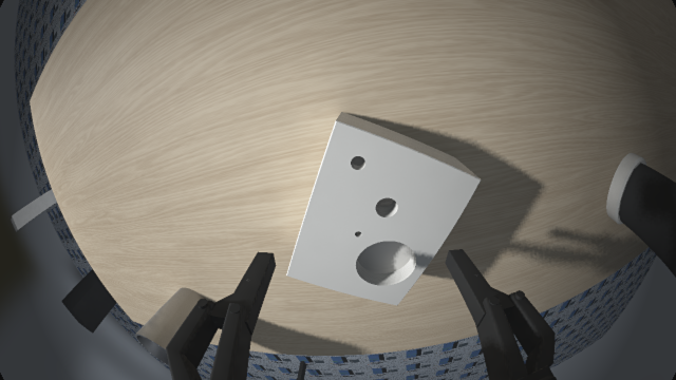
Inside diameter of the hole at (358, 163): 0.8 cm
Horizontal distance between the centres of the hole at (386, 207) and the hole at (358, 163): 3.0 cm
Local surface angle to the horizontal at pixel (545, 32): 0°
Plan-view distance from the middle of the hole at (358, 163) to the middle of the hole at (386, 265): 7.0 cm
